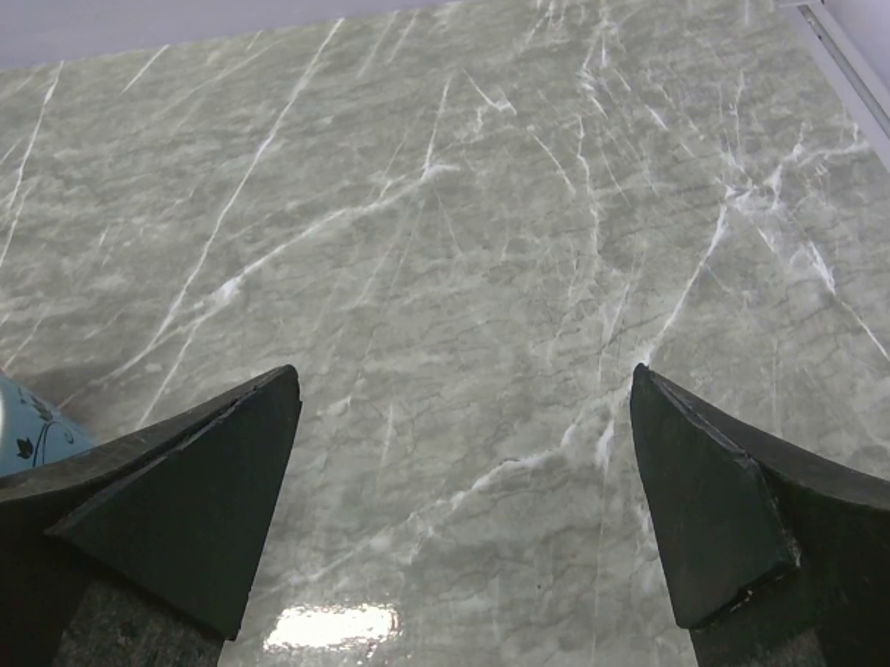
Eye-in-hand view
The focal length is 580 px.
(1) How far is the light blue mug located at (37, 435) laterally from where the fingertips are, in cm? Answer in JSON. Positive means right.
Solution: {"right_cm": -12.8}
